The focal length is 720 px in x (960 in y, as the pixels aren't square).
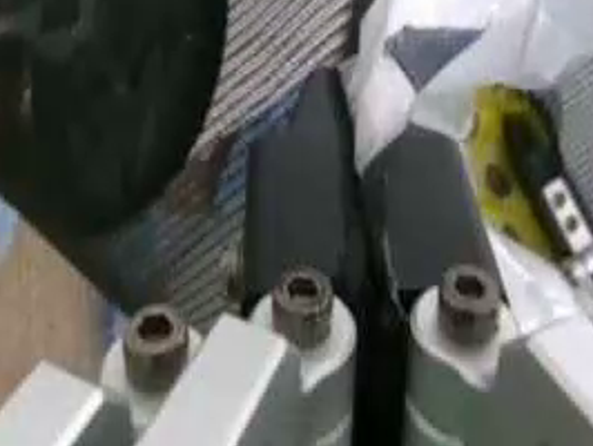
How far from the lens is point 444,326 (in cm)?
9.2

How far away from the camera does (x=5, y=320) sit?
2.114ft

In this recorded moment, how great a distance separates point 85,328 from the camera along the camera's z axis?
0.726m

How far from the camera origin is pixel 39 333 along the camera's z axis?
676 mm

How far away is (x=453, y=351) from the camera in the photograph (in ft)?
0.296

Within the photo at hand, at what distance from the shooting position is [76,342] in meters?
0.709

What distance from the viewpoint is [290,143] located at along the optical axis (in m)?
0.123

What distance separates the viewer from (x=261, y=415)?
0.250 feet

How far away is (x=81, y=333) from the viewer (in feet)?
2.361
